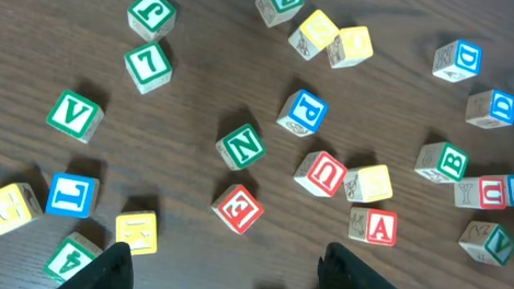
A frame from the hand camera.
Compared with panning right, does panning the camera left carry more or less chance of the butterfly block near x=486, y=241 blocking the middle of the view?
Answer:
less
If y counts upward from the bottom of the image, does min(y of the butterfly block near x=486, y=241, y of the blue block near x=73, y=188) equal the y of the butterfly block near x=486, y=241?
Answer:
yes
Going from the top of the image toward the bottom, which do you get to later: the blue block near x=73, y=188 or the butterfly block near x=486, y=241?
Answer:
the butterfly block
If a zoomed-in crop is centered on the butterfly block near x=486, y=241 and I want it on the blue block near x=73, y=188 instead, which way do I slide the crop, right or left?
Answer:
left
